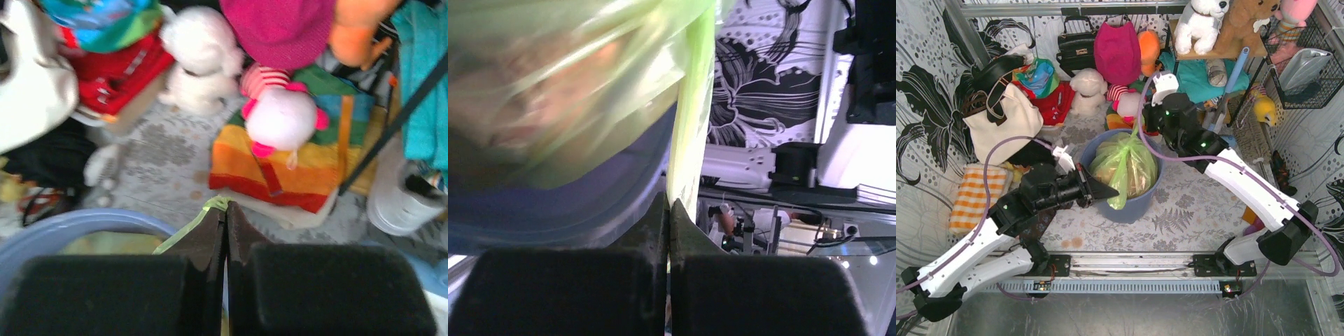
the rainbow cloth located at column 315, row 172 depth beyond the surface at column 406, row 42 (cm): 14
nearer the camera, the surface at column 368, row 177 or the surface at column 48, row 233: surface at column 48, row 233
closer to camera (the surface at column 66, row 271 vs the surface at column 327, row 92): surface at column 66, row 271
